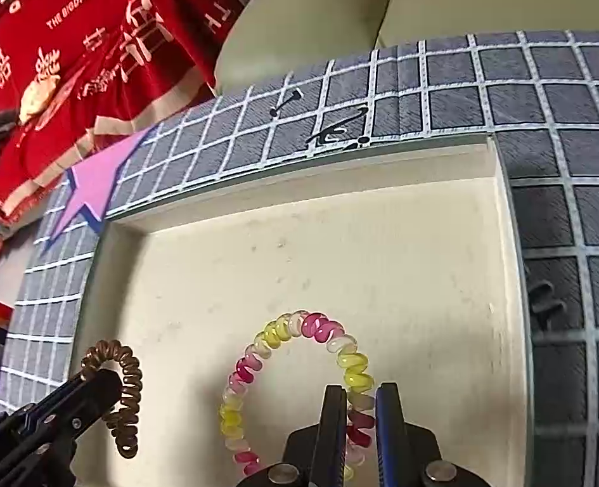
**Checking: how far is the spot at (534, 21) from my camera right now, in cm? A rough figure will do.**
About 38 cm.

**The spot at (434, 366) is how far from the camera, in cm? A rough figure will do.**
About 17 cm.

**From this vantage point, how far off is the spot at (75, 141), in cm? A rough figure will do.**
About 99 cm.

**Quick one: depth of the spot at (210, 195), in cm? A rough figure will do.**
About 25 cm.

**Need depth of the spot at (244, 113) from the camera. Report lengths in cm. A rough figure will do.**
About 33 cm.

